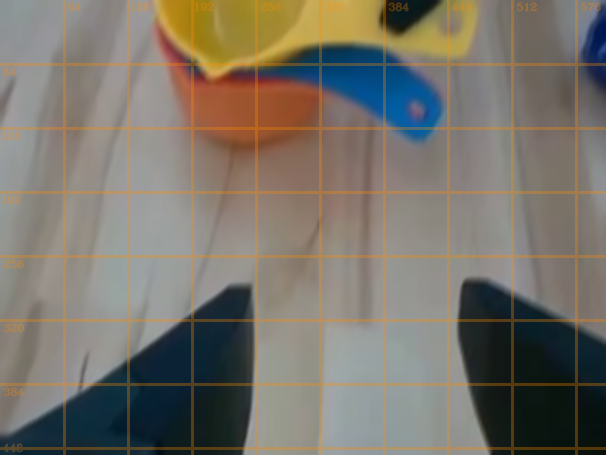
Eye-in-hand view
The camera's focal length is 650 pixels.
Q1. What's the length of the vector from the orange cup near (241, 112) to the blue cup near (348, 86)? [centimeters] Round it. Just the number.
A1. 5

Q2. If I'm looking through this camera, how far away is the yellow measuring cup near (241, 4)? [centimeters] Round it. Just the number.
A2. 30

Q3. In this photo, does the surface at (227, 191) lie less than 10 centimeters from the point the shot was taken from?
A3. No.

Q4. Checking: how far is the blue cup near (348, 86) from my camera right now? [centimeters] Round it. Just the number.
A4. 28

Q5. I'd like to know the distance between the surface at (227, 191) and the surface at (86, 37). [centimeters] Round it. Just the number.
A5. 14

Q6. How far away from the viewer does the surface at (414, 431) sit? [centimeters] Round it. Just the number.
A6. 27

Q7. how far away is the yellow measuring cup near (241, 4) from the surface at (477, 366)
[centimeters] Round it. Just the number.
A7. 24

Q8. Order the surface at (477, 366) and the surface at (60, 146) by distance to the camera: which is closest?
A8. surface at (477, 366)

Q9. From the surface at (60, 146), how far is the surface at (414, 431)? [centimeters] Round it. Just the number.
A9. 22

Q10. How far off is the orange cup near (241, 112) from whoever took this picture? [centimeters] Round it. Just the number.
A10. 30

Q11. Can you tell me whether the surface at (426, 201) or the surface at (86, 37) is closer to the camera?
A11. surface at (426, 201)

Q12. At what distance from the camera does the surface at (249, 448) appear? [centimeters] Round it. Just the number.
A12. 26

